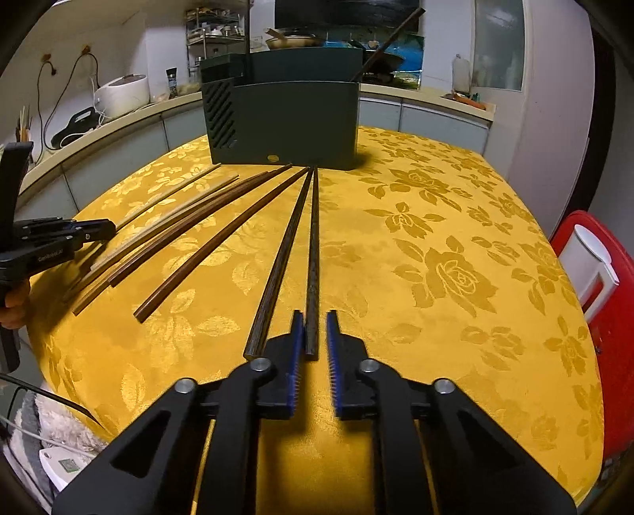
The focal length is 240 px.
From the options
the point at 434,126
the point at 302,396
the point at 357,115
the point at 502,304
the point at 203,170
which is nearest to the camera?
the point at 302,396

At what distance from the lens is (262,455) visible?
7.9cm

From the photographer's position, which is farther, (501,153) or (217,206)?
(501,153)

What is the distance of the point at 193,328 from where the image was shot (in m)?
0.13

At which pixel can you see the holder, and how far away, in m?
(285,123), 0.265 m

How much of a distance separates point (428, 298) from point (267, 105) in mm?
273

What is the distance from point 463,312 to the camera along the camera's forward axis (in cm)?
13.5

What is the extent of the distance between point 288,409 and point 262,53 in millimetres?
369

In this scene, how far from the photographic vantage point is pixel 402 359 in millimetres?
115

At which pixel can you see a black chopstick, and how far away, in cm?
(313,246), 18.0 cm

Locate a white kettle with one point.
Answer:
(594, 265)

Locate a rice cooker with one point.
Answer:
[120, 94]

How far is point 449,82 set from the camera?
992mm

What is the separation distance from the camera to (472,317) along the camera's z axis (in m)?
0.13

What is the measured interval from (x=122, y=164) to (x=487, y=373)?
3.130 ft

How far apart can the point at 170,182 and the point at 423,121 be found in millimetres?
940

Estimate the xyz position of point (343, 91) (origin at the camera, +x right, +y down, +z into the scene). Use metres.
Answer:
(0.032, -0.188, 0.225)

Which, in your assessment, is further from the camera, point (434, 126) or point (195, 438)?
point (434, 126)

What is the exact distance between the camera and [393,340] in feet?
0.41

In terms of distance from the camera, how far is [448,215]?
22.2 centimetres

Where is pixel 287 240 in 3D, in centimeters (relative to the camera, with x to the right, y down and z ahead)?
(-2.1, -1.5, 18.5)
